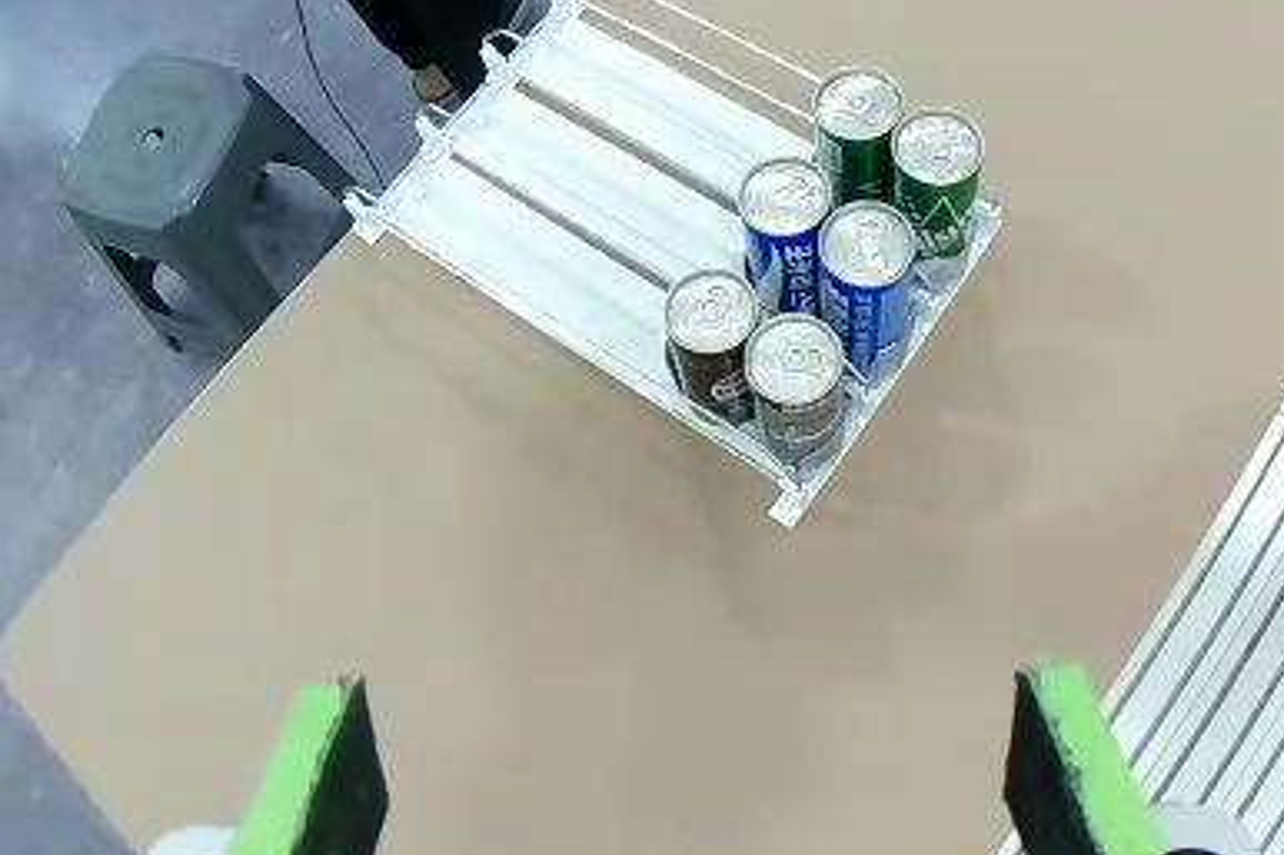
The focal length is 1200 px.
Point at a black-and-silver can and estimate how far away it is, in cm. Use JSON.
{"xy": [793, 360], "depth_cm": 62.3}
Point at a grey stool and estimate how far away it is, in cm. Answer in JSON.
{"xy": [184, 131], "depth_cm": 149.2}
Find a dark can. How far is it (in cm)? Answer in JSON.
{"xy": [710, 311], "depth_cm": 64.1}
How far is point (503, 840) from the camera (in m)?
0.65
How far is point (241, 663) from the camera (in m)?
0.71
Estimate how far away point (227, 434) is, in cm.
78.0
